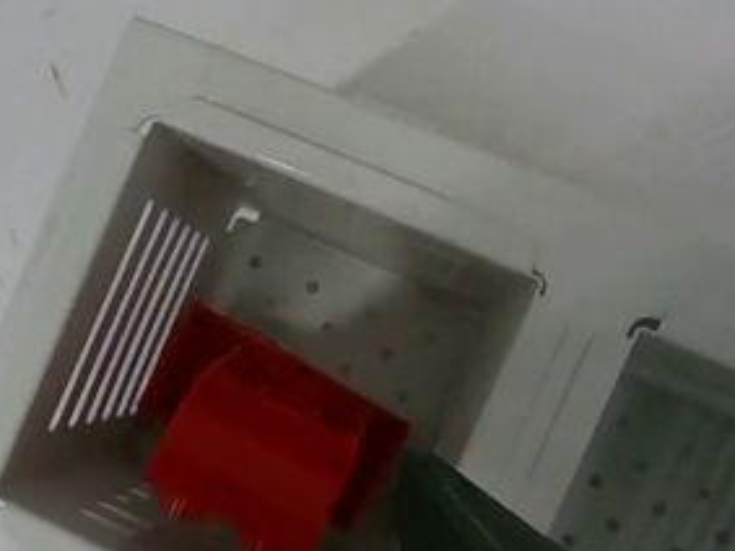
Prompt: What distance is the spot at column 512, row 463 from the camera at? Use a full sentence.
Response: The spot at column 512, row 463 has a depth from the camera of 0.173 m.

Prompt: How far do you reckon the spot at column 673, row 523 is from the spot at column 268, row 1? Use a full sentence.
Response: The vector from the spot at column 673, row 523 to the spot at column 268, row 1 has a length of 0.188 m.

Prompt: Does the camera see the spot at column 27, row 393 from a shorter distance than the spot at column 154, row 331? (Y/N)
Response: Y

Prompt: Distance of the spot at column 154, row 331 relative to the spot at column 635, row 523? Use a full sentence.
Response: The distance from the spot at column 635, row 523 to the spot at column 154, row 331 is 0.136 m.

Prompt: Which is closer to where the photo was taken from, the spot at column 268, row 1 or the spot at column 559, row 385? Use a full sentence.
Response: Checking the spot at column 268, row 1 against the spot at column 559, row 385, the one with less depth is the spot at column 559, row 385.

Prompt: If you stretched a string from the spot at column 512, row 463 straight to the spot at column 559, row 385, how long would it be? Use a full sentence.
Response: From the spot at column 512, row 463 to the spot at column 559, row 385 it is 0.015 m.

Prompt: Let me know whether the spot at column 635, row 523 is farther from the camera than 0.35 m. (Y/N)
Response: N

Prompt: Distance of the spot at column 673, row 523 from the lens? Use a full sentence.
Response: The spot at column 673, row 523 is at a depth of 0.273 m.

